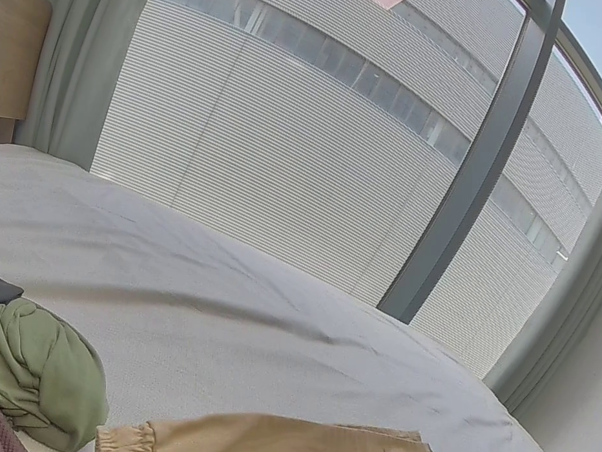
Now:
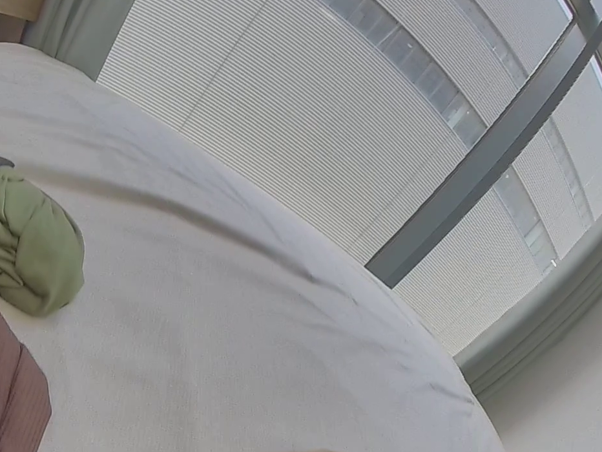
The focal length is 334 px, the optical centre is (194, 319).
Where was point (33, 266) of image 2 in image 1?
[57, 405]
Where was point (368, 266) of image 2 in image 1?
[381, 305]
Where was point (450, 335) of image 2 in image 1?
[478, 356]
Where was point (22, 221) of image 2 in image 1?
[41, 360]
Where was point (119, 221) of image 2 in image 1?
[133, 327]
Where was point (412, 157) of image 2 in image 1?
[403, 191]
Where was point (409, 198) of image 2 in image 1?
[408, 231]
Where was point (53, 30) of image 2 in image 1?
[43, 126]
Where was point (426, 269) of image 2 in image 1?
[438, 297]
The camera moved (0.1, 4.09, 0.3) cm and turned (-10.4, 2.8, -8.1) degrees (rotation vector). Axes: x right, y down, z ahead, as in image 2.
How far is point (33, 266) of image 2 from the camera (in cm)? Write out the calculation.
Match in image 1: (57, 405)
Lens distortion: too large to triangulate
Depth by eye ≈ 20.8 cm
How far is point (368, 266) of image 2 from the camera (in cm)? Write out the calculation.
Match in image 1: (381, 305)
Lens distortion: too large to triangulate
Depth by eye ≈ 136.7 cm
